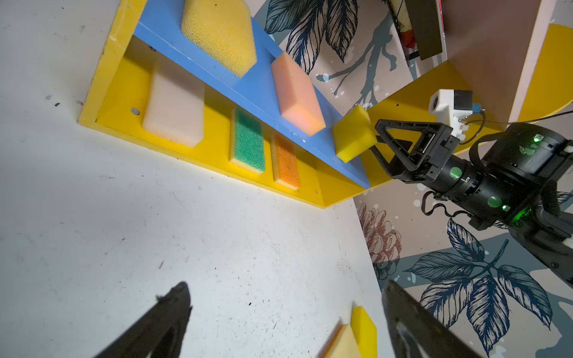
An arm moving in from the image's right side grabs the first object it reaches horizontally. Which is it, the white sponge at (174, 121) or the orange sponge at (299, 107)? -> The orange sponge.
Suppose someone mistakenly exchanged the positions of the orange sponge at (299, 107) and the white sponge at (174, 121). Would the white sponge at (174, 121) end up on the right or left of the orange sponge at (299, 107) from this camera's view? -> Right.
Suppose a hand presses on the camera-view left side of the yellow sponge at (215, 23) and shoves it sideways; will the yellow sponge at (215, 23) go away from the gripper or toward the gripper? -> Toward the gripper.
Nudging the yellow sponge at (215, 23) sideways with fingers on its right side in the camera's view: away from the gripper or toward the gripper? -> Away from the gripper.
